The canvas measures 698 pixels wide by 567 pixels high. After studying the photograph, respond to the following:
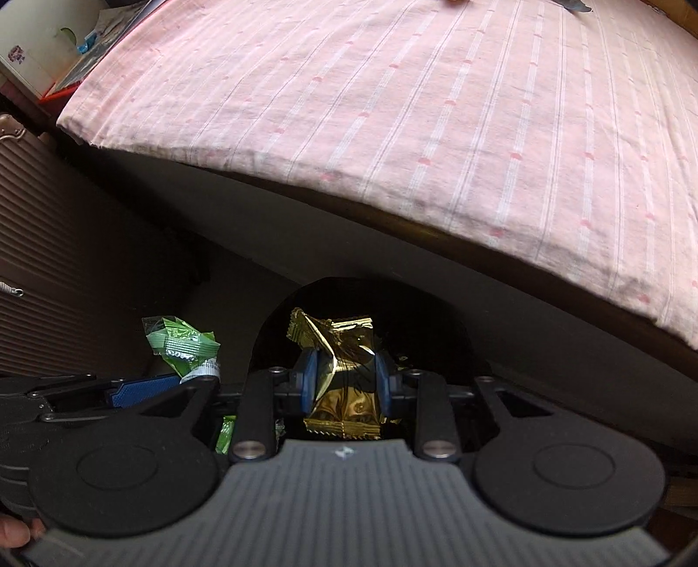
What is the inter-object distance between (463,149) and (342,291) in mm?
311

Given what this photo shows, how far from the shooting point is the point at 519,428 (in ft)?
0.19

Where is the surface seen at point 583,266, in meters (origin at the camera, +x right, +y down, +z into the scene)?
(0.110, -0.005, 0.121)

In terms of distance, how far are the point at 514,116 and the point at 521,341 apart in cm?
32.1

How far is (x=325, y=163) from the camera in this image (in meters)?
0.16

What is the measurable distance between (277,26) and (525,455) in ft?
1.11

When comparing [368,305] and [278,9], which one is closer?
[278,9]

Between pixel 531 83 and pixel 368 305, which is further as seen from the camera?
pixel 368 305

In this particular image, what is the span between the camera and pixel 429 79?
0.17 metres

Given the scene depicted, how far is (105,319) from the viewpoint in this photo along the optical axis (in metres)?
0.65

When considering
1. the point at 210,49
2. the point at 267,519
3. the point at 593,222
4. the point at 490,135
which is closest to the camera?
the point at 267,519

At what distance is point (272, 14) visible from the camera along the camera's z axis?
244 mm

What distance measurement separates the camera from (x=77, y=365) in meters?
0.58

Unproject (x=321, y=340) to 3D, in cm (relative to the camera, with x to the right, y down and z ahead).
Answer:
(-1.1, 2.9, 14.7)

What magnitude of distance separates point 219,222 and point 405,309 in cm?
42.2

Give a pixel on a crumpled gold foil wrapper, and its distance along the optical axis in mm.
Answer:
(345, 344), 146 mm

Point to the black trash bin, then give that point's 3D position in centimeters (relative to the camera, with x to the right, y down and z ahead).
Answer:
(436,314), at (12.0, 4.8, 41.5)

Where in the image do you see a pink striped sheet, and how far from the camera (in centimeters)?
[436,109], 16.1 centimeters

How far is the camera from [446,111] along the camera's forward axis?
6.29 inches

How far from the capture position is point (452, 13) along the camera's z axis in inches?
7.60
